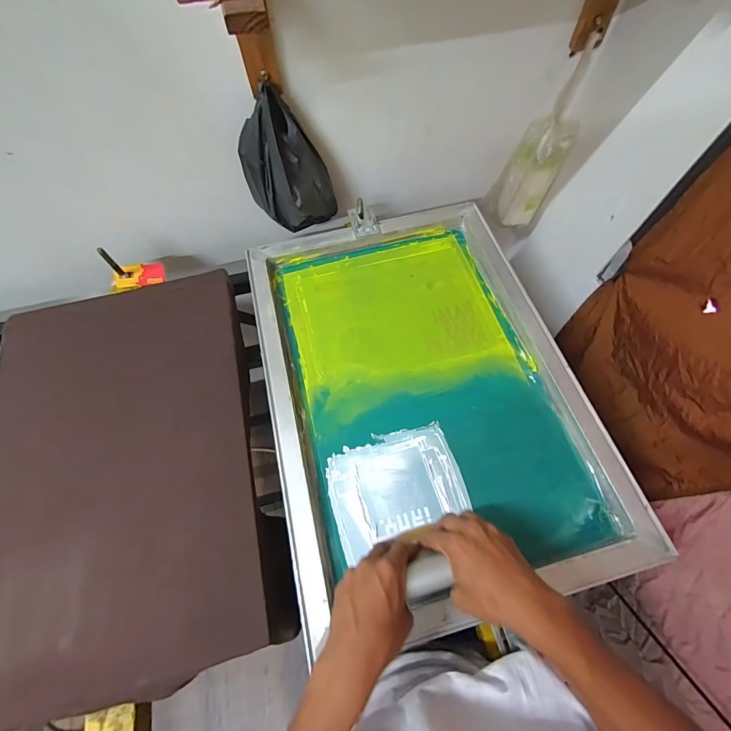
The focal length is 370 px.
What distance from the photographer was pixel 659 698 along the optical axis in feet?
0.93

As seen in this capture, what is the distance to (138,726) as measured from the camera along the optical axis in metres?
0.44

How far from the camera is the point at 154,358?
0.64m

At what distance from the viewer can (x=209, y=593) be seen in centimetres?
50.2

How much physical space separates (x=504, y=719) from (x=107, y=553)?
526 mm

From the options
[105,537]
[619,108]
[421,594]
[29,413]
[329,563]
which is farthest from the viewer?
[619,108]

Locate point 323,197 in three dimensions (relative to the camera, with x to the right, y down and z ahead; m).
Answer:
(-0.080, -0.318, 0.692)

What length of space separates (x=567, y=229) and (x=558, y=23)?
369mm

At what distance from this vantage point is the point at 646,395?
66.7 cm

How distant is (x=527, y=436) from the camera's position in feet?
1.80

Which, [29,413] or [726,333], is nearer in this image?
[726,333]

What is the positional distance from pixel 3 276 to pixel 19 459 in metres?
0.48

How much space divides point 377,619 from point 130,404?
524 mm

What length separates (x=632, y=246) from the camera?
2.262 feet

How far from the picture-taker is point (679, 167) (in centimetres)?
57.2

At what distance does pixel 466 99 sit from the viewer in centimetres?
73.9

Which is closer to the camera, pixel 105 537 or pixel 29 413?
pixel 105 537

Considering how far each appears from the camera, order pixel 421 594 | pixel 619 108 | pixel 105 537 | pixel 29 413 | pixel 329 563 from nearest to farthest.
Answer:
1. pixel 421 594
2. pixel 329 563
3. pixel 105 537
4. pixel 29 413
5. pixel 619 108

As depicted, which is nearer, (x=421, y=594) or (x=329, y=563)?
(x=421, y=594)

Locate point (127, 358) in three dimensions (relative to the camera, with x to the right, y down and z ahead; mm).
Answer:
(-412, -12, 632)

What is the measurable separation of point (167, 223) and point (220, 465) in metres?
0.57

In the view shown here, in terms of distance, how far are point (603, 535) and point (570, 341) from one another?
0.50m

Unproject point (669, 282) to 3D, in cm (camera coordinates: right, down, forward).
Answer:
(49.7, -13.6, 59.9)
